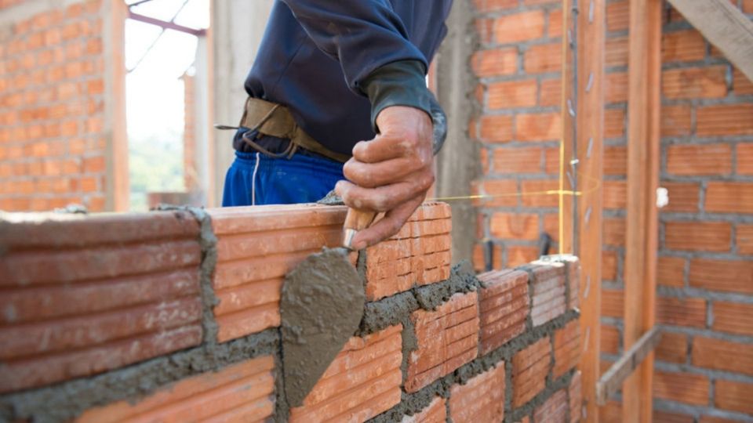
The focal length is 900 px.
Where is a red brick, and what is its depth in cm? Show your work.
Location: (443, 340)
Opposite edges: (409, 392), (474, 292)
Apparent size = √((474 - 409)² + (392 - 292)²) = 119 px
True size ≈ 14.6 cm
Distance from the camera = focal length · true size / apparent size = 900 · 14.6 / 119 = 110.4 cm
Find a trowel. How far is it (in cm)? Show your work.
Location: (321, 310)
Opposite edges: (289, 404), (354, 210)
Apparent size = √((354 - 289)² + (404 - 210)²) = 205 px
True size ≈ 20.8 cm
Distance from the camera = focal length · true size / apparent size = 900 · 20.8 / 205 = 91.3 cm
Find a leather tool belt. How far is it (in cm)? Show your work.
Location: (278, 128)
Opposite edges: (215, 125), (347, 160)
Apparent size = √((347 - 215)² + (160 - 125)²) = 137 px
True size ≈ 19.3 cm
Distance from the camera = focal length · true size / apparent size = 900 · 19.3 / 137 = 126.8 cm
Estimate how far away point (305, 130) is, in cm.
125.3
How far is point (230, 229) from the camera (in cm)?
84.8
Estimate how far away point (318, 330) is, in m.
0.916
